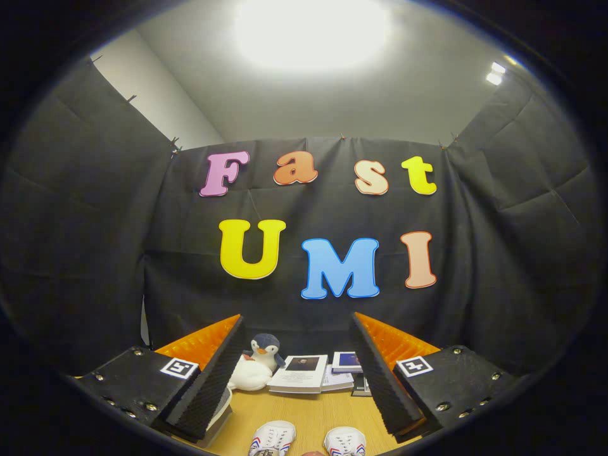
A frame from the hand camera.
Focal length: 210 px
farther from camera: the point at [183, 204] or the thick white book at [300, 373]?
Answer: point at [183, 204]
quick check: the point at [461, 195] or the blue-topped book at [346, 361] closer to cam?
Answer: blue-topped book at [346, 361]
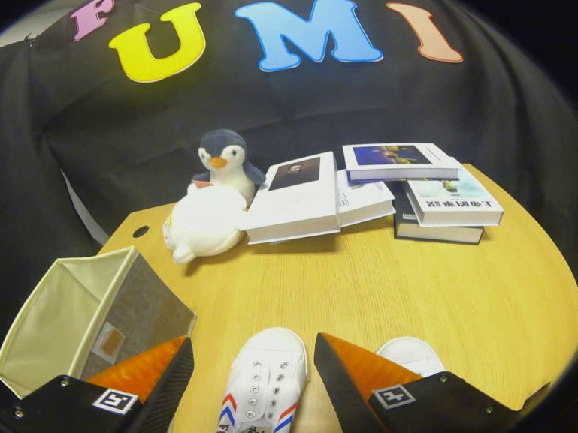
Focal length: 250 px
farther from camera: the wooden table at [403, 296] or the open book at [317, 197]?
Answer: open book
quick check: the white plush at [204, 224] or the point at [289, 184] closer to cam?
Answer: white plush at [204, 224]
